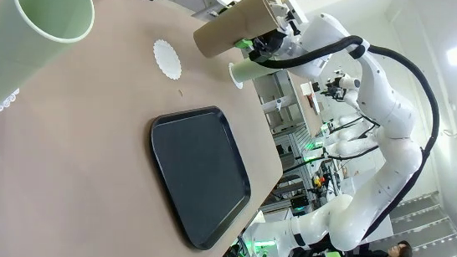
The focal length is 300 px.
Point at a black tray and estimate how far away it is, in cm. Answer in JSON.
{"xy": [201, 167], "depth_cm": 63.8}
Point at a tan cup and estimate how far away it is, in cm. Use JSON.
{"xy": [249, 19], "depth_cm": 52.6}
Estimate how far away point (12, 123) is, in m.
0.27
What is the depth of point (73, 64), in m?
0.38
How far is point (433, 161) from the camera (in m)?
4.15
